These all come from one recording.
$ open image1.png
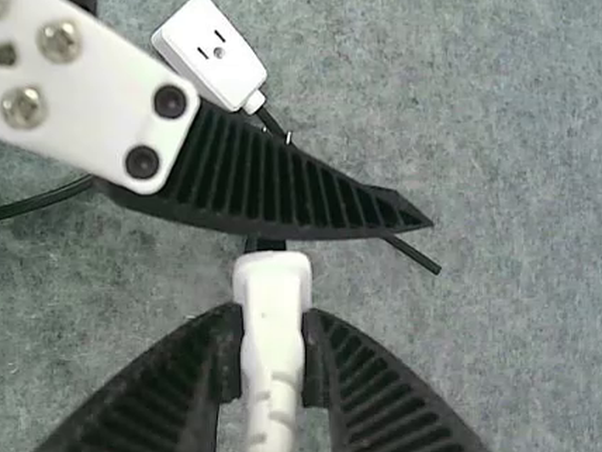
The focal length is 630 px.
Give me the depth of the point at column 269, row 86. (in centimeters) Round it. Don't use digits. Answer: Thirty-two centimetres
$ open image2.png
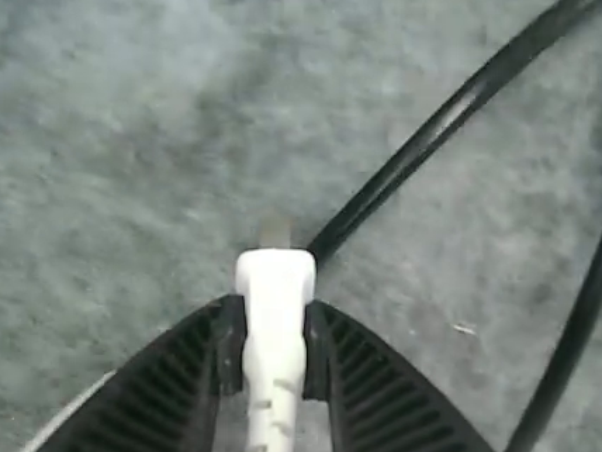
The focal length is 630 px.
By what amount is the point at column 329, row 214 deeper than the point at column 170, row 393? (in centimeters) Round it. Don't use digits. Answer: Three centimetres
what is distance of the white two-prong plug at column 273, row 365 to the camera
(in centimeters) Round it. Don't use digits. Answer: Twelve centimetres
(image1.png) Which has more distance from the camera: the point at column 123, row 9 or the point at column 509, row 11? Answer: The point at column 509, row 11
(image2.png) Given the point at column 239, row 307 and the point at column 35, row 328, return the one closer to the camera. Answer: The point at column 239, row 307
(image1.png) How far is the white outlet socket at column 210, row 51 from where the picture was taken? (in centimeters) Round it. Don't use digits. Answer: Twenty-nine centimetres
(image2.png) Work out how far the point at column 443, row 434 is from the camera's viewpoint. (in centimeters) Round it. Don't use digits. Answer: Nine centimetres
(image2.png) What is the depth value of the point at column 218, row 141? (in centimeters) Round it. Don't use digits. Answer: Thirteen centimetres
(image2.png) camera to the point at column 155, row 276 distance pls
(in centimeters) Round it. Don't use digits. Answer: Fourteen centimetres
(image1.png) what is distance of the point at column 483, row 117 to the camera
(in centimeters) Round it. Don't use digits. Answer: Thirty-eight centimetres
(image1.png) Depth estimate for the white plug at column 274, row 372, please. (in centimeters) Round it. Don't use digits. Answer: Twelve centimetres
